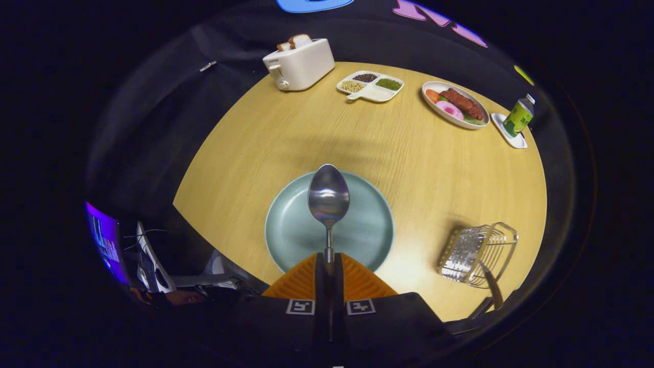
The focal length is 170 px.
Is the tabletop near (409,153) further back in the scene than the spot at pixel (393,284)? True or false? If something is missing from the image, reply N/A.
=> true
which one closer to camera, the spot at pixel (302,283) or the spot at pixel (442,171)?
=> the spot at pixel (302,283)
Find the empty plate and give the pixel. If something is missing from the image, reply N/A.
=> (290,229)
